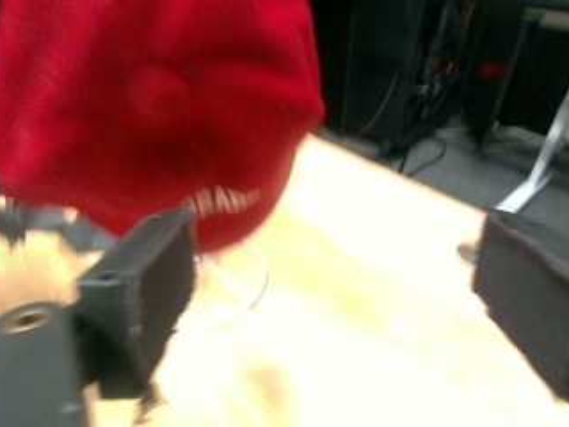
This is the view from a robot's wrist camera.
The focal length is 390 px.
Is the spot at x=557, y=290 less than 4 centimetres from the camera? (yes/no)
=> no
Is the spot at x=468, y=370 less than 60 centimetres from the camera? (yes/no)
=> yes
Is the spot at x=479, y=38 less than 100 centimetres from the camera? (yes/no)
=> no
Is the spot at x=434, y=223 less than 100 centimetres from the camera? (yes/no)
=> yes
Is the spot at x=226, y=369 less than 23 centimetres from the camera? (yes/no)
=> no
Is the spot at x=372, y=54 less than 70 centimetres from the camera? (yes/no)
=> no
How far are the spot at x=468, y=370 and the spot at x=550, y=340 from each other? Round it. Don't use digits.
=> thirty-two centimetres
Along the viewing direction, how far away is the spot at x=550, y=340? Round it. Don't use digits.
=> seven centimetres
